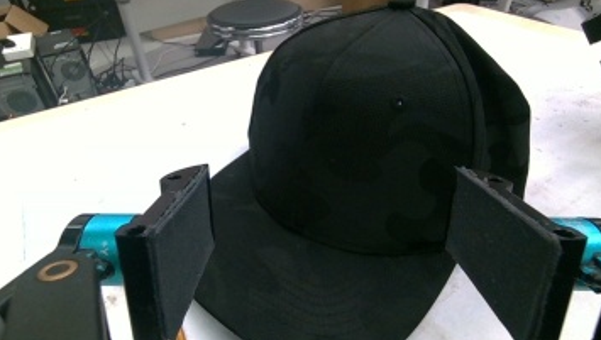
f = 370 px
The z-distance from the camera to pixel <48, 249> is 245 mm.
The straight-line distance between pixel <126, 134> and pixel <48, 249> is 143 mm.
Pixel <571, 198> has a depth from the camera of 271 mm.
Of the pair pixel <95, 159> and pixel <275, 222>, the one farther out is pixel <95, 159>.
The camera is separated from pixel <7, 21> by 1928 mm.
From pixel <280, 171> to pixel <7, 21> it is 2433 mm.
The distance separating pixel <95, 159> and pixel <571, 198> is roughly 388 mm.
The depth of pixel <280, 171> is 232 mm.
